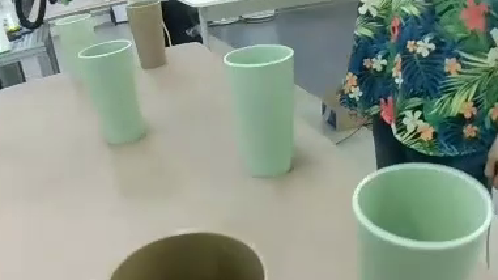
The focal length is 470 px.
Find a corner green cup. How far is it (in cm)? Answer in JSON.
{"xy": [260, 70], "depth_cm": 54.3}
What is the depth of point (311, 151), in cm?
66.7
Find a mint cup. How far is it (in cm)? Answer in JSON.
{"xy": [424, 215], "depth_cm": 30.4}
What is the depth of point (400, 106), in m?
0.78
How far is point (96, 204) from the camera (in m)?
0.62
